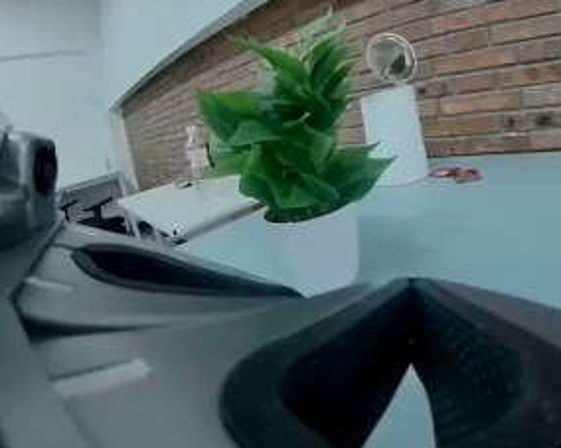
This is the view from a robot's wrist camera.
- The point at (x=552, y=38) nearer to the lens than the potted plant @ (x=287, y=160)? True or false?
- false
- The point at (x=263, y=172) nearer to the lens than the point at (x=176, y=95)? True or false?
- true
- The point at (x=228, y=233) nearer to the lens than the point at (x=143, y=166)? True or false?
- true
- Give me the range from the camera to the point at (x=500, y=22). Measure in metres.
- Seen from the camera, the point at (x=500, y=22) lies at a depth of 0.452 meters.
- What is the distance between the point at (x=176, y=95) and the point at (x=552, y=38), measured point to point in metres?
- As the crow flies, the point at (x=176, y=95) to the point at (x=552, y=38) is 2.088 meters.
- distance from camera to the point at (x=409, y=231) in metres?
- The point at (x=409, y=231) has a depth from the camera of 0.408 meters.
